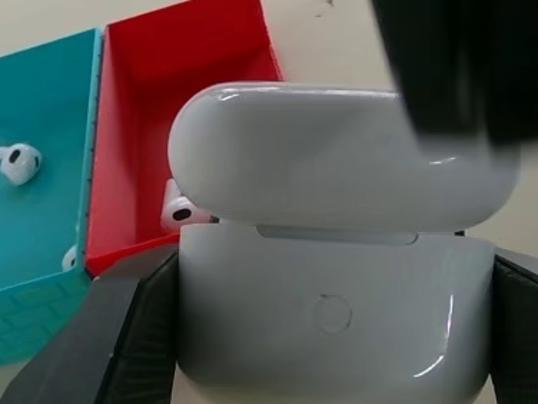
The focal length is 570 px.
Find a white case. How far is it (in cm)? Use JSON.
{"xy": [335, 313], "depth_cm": 8.4}
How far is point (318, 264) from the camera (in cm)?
8.6
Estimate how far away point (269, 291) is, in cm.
8.6
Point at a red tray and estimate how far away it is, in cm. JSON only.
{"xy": [142, 98], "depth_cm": 32.0}
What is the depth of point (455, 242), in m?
0.086
